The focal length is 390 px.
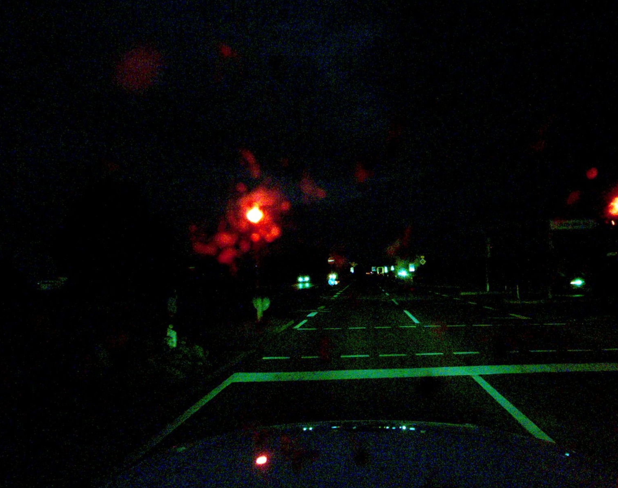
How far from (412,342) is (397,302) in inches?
453

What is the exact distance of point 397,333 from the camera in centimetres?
938

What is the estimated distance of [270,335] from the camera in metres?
9.84

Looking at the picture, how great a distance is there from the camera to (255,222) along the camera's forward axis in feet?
39.5

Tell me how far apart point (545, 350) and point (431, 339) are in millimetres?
2309

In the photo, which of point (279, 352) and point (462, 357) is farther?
point (279, 352)

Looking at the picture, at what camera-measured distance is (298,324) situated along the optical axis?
12.0 m

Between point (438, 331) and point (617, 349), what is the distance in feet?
12.6

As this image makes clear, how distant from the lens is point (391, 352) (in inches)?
285

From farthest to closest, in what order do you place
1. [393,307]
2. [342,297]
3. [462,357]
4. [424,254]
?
1. [424,254]
2. [342,297]
3. [393,307]
4. [462,357]

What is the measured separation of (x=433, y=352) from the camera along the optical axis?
706 centimetres

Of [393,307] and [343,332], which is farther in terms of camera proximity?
[393,307]

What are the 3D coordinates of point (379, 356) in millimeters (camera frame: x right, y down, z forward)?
(1279, 2022, 6962)

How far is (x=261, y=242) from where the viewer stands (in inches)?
474

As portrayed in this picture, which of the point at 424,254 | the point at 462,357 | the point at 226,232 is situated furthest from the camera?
the point at 424,254

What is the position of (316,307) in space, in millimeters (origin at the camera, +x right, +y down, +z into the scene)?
(349, 2884, 18146)

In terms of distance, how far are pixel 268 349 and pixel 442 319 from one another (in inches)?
251

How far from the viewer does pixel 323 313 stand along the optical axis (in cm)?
1532

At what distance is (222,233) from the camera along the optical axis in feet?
125

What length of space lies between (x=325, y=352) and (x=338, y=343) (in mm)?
1025

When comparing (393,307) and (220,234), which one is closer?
(393,307)

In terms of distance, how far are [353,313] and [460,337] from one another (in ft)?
21.1

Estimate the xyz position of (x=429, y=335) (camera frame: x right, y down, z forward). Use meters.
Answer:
(2.88, 2.13, 9.04)
